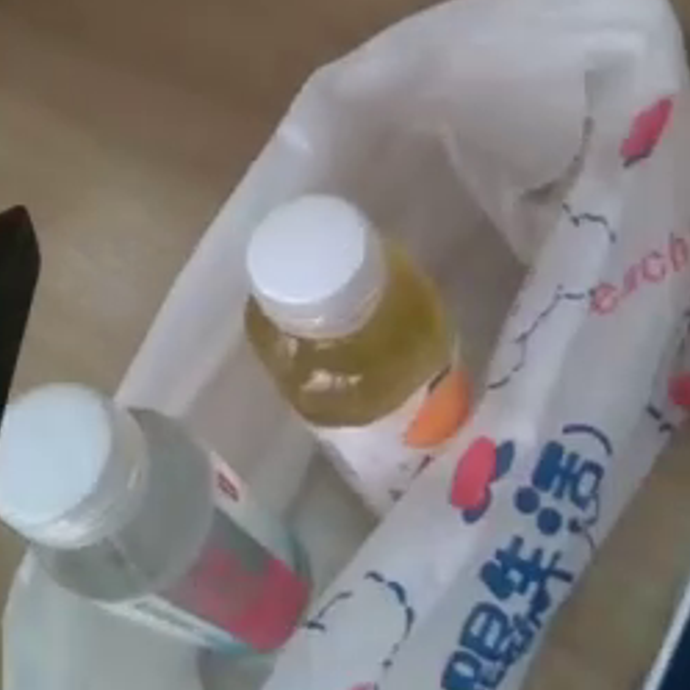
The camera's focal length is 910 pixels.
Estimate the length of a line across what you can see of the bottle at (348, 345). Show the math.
Actual size ≈ 5.9 cm
Edge pixels: (283, 396), (430, 283)
Size in pixels = √((430 − 283)² + (396 − 283)²) = 185 px
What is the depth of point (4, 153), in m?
0.59
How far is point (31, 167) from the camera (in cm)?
57.4
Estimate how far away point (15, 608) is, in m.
0.33
